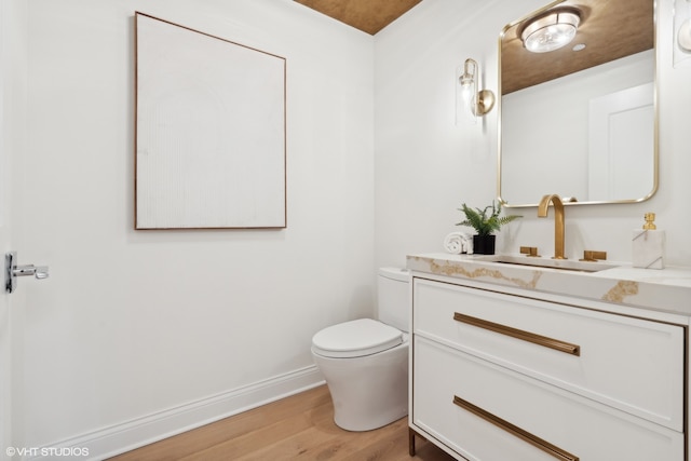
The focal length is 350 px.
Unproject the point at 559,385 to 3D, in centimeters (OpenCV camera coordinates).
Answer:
(65, 47, 105)

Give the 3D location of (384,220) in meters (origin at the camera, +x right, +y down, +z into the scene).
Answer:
(0.28, -0.07, 2.47)

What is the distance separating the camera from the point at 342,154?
240 centimetres

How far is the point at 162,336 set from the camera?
1.75 m

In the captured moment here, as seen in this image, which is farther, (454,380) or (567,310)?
(454,380)

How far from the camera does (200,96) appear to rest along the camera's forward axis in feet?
5.90

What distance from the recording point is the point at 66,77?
4.92 feet

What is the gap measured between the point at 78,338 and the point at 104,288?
0.76 ft

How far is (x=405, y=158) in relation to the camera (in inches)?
90.6

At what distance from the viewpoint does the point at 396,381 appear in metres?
1.85

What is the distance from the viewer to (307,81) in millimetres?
2230

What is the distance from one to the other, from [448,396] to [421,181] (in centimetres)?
125

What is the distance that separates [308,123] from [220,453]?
1.87 metres

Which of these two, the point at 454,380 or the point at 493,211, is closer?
the point at 454,380

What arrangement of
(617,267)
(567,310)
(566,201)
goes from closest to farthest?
(567,310), (617,267), (566,201)

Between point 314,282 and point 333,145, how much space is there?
93cm

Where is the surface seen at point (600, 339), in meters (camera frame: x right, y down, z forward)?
(0.71, 0.30, 0.97)

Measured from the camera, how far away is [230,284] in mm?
1951

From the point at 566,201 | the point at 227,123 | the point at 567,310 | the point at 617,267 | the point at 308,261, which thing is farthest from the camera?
the point at 308,261

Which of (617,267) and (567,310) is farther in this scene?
(617,267)

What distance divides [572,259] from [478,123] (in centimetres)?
84

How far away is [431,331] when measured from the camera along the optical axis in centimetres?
148

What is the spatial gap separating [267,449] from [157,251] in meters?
1.10
